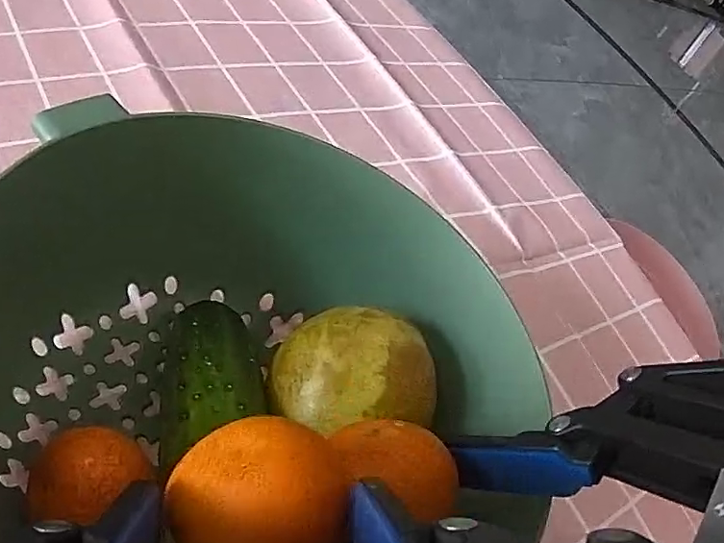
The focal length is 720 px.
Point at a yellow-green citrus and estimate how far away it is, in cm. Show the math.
Location: (354, 369)
Edge pixels: (268, 376), (434, 363)
Apparent size = sqrt((434 - 268)^2 + (376 - 363)^2) = 167 px
Physical size: about 5.8 cm
Distance from the camera = focal length * physical size / apparent size = 720 * 5.8 / 167 = 25.0 cm
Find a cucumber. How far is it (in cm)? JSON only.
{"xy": [210, 374], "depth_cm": 23.3}
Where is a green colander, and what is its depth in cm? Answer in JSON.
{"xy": [238, 182], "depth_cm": 26.8}
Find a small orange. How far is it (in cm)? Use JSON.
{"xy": [85, 475], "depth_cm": 20.2}
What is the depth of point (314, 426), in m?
0.234
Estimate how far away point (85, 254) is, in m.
0.257
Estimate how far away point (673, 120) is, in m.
1.692
